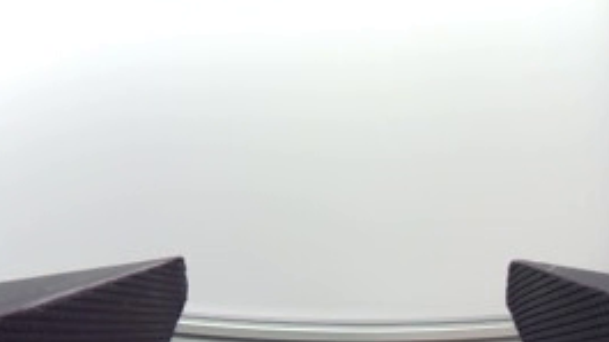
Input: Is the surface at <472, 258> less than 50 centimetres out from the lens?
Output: No
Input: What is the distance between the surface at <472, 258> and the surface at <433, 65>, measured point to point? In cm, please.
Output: 25.3 centimetres
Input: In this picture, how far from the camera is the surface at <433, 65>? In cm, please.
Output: 62.0 centimetres
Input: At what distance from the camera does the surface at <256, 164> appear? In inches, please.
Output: 26.1 inches
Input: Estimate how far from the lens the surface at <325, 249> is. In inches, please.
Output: 26.2 inches
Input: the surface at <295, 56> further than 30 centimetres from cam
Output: Yes
